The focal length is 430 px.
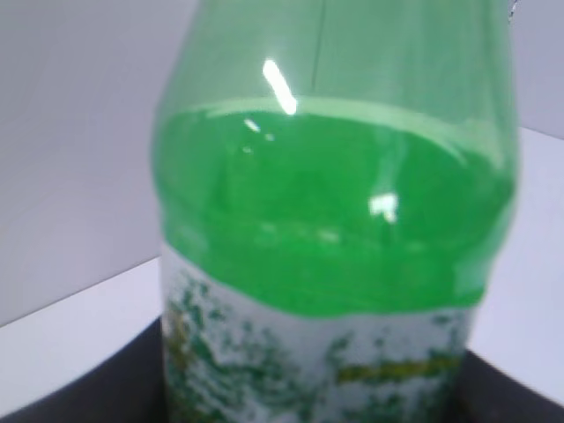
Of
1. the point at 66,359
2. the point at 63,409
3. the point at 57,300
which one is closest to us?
the point at 63,409

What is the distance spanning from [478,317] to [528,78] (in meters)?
0.387

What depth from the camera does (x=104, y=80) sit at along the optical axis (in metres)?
0.236

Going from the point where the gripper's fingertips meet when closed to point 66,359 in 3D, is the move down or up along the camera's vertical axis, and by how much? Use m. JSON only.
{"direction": "down", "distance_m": 0.057}

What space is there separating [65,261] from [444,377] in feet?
0.818

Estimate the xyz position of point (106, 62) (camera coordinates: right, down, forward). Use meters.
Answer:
(-0.094, -0.072, 0.233)

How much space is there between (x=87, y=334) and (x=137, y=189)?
0.091m

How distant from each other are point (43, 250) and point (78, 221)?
0.081 feet

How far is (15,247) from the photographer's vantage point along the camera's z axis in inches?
9.51

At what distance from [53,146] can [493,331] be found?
11.14 inches

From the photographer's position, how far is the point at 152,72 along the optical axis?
0.254 m

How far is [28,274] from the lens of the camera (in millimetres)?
254

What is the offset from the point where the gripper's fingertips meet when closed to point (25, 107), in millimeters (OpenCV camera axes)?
(-129, -76, 95)

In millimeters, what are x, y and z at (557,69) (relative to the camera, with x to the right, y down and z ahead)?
(322, -150, 512)

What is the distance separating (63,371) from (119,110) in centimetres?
14.5

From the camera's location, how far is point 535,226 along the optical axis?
0.392 meters

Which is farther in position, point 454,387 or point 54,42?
point 54,42

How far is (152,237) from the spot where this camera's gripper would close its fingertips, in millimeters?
207

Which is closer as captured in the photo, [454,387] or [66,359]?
[454,387]

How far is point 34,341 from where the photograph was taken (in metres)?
0.249

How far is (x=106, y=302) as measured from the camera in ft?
0.912

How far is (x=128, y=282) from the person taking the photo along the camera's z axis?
29.5 centimetres

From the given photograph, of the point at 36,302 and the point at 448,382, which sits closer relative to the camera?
the point at 448,382

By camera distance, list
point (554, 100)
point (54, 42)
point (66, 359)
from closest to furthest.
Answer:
point (54, 42) → point (66, 359) → point (554, 100)

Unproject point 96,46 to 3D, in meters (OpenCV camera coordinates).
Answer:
(-0.096, -0.078, 0.226)

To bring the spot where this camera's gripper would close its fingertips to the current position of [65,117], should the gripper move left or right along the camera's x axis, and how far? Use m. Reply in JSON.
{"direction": "left", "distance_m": 0.116}

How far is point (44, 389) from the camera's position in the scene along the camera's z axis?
0.223m
